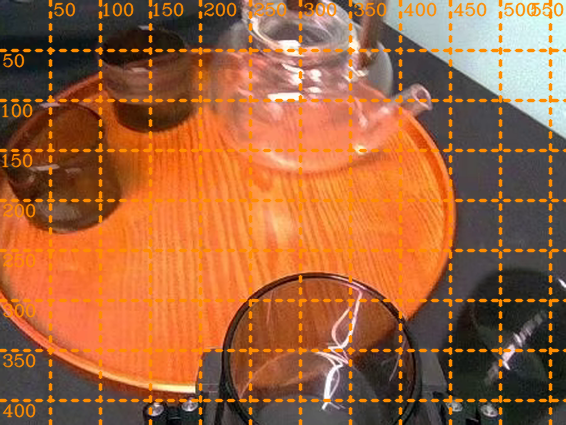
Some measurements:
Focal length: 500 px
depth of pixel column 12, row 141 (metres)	0.325
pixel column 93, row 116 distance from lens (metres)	0.328
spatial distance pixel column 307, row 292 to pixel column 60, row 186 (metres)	0.188
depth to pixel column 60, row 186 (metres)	0.303
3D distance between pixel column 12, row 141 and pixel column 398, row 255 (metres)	0.264
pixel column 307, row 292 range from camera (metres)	0.192
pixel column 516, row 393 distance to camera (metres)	0.230
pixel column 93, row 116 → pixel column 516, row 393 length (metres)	0.297
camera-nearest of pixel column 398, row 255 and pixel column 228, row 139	pixel column 398, row 255
